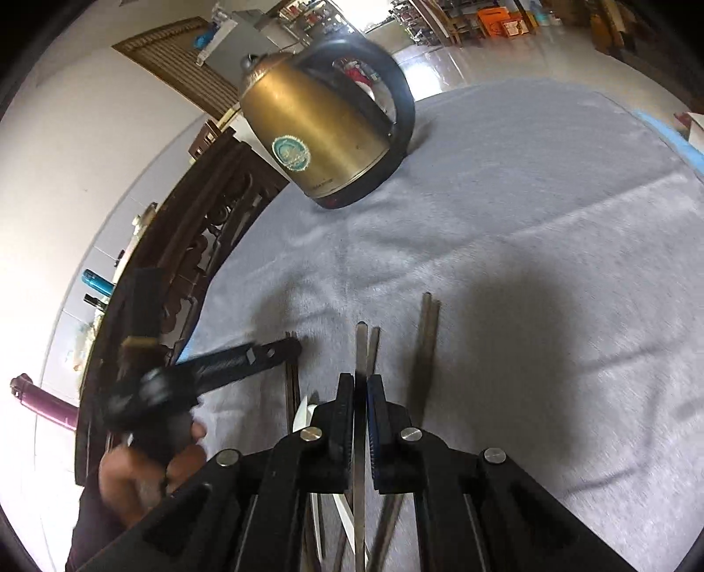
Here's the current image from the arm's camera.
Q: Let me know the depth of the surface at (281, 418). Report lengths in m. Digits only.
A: 0.237
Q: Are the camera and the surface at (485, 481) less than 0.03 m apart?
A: No
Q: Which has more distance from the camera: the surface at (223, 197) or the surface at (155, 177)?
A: surface at (155, 177)
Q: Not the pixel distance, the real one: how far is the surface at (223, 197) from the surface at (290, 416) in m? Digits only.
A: 0.626
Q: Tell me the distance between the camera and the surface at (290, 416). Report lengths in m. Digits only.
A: 0.229
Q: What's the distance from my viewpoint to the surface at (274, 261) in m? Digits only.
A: 0.380
